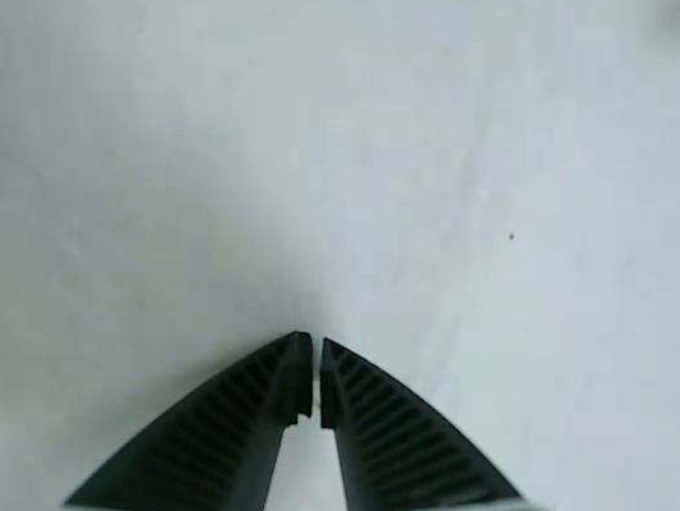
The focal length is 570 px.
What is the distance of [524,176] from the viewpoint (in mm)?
126

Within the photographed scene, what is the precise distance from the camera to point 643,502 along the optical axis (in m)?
0.14

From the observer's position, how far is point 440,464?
9.0 centimetres

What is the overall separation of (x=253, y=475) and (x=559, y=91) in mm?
99

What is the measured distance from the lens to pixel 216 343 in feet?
0.39

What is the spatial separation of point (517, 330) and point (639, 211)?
0.128 feet

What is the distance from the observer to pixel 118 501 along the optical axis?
8.3cm

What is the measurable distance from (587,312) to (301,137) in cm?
7.7

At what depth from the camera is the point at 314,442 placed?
0.415ft

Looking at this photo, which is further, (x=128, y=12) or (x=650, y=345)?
(x=650, y=345)

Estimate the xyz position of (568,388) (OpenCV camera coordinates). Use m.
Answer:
(0.054, 0.031, 0.135)

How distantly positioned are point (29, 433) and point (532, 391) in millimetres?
109

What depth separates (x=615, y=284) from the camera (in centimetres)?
13.3

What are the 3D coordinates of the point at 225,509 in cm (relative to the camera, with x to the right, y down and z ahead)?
(-1.7, 3.6, 8.2)

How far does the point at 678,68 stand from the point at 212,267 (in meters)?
0.11

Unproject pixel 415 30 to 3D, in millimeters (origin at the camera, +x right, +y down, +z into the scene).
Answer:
(15, -46, 118)

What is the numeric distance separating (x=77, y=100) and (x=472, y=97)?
78 millimetres

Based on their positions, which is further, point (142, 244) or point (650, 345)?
point (650, 345)

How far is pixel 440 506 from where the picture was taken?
80mm

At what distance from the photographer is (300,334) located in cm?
12.1
